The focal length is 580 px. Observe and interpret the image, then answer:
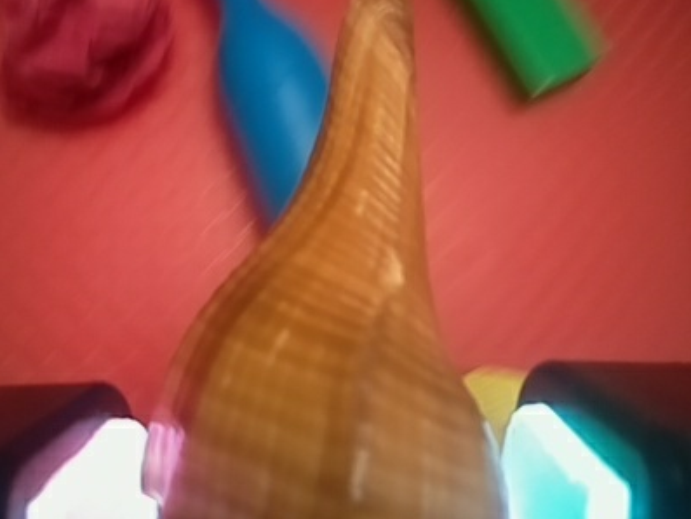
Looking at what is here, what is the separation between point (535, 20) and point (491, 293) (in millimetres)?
92

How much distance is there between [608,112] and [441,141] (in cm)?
6.5

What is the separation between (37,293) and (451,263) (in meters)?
0.13

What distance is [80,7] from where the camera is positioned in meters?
0.14

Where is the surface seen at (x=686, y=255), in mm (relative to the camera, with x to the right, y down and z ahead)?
(121, -1, 206)

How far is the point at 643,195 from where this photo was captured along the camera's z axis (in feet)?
0.67

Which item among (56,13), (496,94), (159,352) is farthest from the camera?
(496,94)

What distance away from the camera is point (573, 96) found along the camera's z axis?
0.666 feet

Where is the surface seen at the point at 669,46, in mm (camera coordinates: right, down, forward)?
(123, -80, 214)

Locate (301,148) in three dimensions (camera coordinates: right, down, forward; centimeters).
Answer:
(-1.2, -3.0, 15.3)

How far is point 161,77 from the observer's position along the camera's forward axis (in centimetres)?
17.5

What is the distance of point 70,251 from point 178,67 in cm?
6.7

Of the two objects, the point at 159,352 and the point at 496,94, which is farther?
the point at 496,94

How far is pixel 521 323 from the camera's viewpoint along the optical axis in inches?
7.54

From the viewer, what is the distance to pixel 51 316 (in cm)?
16.4

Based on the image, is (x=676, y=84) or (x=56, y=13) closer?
(x=56, y=13)

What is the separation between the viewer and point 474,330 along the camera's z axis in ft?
0.62

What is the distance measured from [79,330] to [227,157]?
68 millimetres

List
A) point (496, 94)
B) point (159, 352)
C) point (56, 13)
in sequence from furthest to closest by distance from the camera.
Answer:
point (496, 94) → point (159, 352) → point (56, 13)

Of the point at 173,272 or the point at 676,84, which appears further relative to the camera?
the point at 676,84

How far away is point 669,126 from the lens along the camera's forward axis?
0.21 m

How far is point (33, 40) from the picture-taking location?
13.9 cm

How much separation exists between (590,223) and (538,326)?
0.04 m
